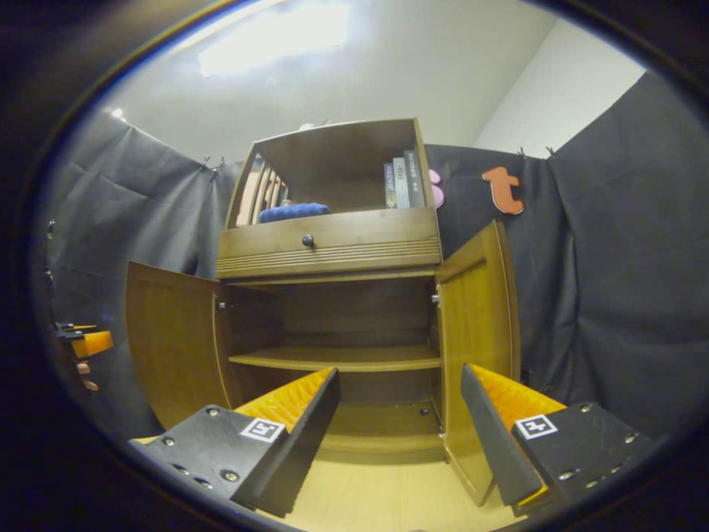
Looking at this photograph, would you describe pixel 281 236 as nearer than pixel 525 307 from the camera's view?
Yes

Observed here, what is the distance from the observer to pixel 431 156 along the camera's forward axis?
974mm

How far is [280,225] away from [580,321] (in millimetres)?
1207

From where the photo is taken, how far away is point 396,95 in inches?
63.04

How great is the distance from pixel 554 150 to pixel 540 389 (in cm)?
148.3

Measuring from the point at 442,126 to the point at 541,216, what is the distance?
1763 millimetres

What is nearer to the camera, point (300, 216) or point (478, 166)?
point (300, 216)

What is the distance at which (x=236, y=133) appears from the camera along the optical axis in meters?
1.972

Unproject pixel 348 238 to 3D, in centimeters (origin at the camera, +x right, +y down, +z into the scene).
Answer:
(-1.3, -6.9, 51.6)

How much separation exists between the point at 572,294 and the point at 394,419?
3.048ft

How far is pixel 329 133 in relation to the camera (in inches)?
28.40

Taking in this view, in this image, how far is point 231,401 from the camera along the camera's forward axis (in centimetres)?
47.0

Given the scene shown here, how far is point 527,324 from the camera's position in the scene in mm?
721

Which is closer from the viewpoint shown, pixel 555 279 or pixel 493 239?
pixel 493 239

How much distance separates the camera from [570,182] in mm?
726

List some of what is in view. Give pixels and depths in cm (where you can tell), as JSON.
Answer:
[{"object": "bare shelf", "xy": [339, 358], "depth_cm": 55.6}, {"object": "light wooden tabletop", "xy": [383, 495]}, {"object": "wooden shoe cabinet", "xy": [331, 250], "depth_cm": 51.3}, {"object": "blue cloth", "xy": [293, 213], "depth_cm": 57.6}]

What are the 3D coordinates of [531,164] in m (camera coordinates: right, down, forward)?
(0.911, -0.644, 0.894)

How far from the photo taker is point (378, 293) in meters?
0.797
